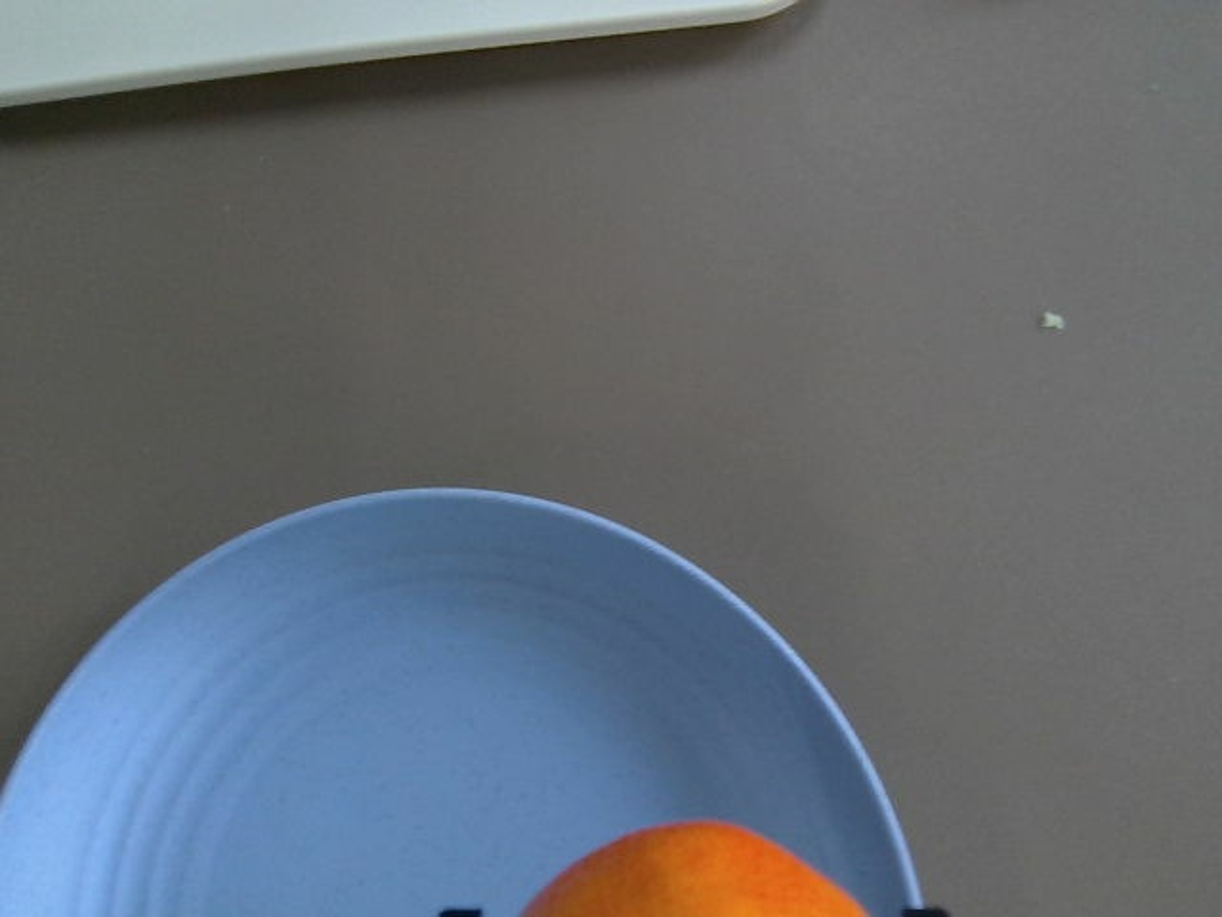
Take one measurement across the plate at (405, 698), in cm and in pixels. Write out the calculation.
Physical span ≈ 19.0 cm
Edge pixels: (52, 703), (833, 703)
Span in the image = 833 − 52 = 781 px
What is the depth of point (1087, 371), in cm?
24.5
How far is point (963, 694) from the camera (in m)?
0.234
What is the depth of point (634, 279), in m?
0.258
